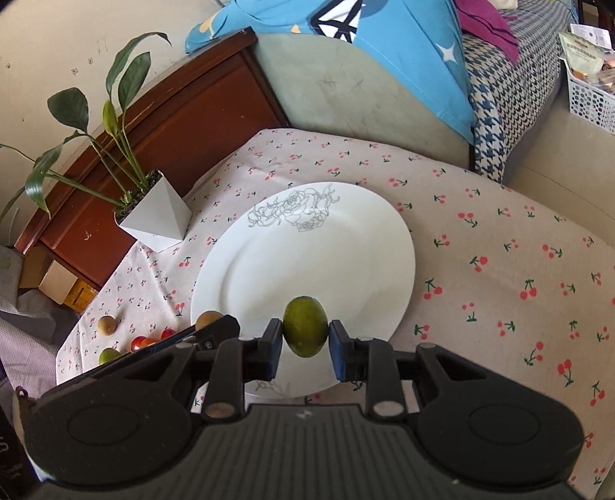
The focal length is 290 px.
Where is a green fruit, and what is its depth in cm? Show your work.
Position in the image: (305, 326)
Endpoints: (300, 357), (310, 296)
Apparent size = sqrt((310 - 300)^2 + (357 - 296)^2) = 62 px
Real size: about 3.2 cm
Depth = focal length * real size / apparent size = 290 * 3.2 / 62 = 15.0 cm
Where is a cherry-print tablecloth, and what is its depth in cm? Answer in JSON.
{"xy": [500, 250], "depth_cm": 18.1}
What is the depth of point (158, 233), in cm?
34.2
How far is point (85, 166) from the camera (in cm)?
29.6
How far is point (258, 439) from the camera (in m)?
0.047
